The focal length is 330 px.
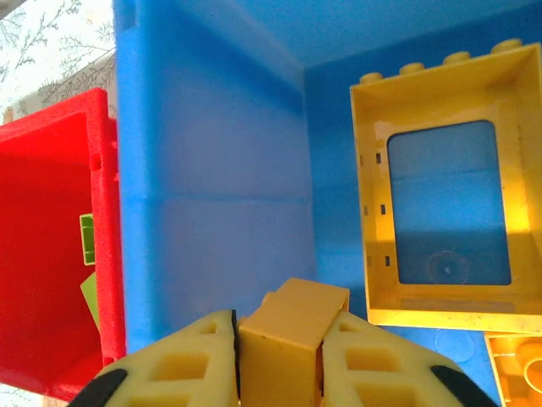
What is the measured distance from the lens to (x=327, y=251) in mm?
175

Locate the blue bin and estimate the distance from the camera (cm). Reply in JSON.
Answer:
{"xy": [212, 169], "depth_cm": 11.0}

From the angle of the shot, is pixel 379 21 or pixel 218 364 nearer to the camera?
pixel 218 364

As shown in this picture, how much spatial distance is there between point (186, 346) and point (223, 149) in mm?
67

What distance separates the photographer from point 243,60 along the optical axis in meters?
0.13

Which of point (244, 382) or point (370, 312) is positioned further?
point (370, 312)

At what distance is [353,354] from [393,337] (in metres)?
0.01

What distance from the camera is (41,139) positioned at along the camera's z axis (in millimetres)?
183

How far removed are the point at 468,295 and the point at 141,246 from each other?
13.4cm

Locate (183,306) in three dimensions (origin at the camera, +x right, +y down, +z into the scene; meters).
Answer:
(-0.025, 0.029, 0.093)

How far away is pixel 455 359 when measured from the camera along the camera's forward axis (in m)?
0.14

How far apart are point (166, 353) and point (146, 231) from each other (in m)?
0.03

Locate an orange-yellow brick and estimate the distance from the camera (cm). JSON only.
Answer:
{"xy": [292, 339], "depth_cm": 7.5}

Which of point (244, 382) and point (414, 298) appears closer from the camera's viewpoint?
point (244, 382)

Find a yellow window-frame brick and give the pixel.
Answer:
(373, 212)

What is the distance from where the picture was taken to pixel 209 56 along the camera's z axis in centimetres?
11.2

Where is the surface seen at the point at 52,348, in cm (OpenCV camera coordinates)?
(-14.9, 9.8, 22.1)

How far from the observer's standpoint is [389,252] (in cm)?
15.5

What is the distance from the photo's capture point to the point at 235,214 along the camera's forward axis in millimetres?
119

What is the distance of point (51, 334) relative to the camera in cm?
22.2
